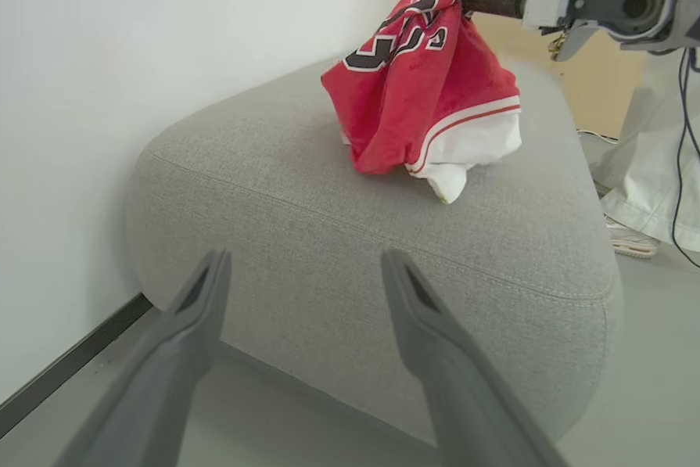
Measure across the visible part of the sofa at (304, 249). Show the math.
Physical size ≈ 54.0 cm
Endpoints: (128, 248), (613, 253)
Size in the image = √((613 − 128)² + (253 − 248)²) = 485 px
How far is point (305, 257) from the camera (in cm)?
37.5
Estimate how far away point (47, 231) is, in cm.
44.7
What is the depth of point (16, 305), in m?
0.442
